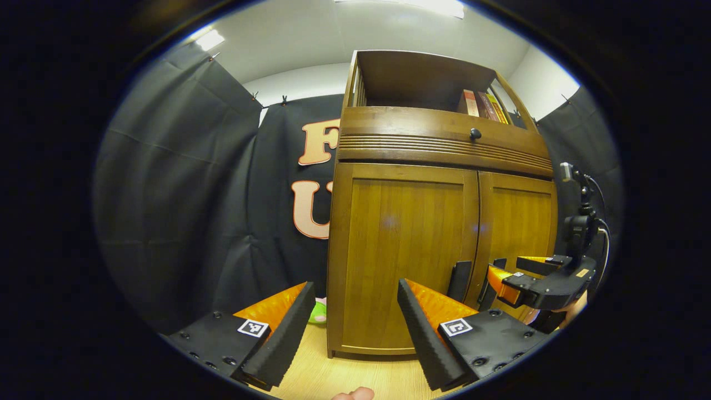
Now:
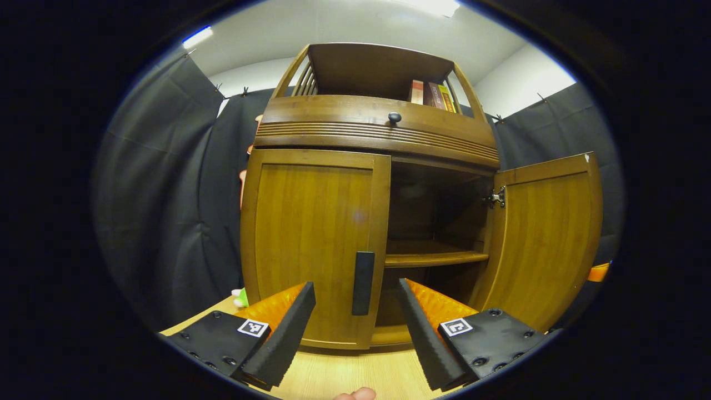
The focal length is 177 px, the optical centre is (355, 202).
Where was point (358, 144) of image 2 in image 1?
[447, 159]
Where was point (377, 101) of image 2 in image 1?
[453, 116]
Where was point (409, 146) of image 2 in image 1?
[489, 161]
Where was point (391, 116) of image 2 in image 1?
[472, 132]
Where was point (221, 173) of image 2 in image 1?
[270, 184]
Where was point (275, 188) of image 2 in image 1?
[370, 204]
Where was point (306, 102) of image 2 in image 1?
[385, 114]
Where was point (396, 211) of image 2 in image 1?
hidden
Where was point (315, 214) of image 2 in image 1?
[413, 230]
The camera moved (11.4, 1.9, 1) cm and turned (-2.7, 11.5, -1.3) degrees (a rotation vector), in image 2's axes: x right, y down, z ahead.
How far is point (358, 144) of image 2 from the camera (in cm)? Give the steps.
Same point in image 1: (447, 159)
Lens distortion: too large to triangulate
Depth by eye ≈ 31.9 cm
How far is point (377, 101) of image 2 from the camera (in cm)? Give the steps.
Same point in image 1: (453, 116)
Lens distortion: too large to triangulate
Depth by eye ≈ 33.3 cm
